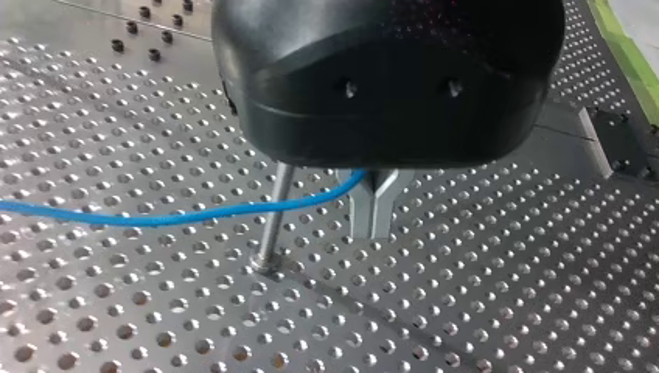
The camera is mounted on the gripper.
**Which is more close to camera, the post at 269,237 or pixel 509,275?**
post at 269,237

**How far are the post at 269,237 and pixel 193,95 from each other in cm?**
16.7

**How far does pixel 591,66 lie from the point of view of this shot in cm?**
57.7

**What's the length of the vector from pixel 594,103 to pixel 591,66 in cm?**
8.6

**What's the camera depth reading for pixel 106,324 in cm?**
24.5

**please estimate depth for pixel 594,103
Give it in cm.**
51.9

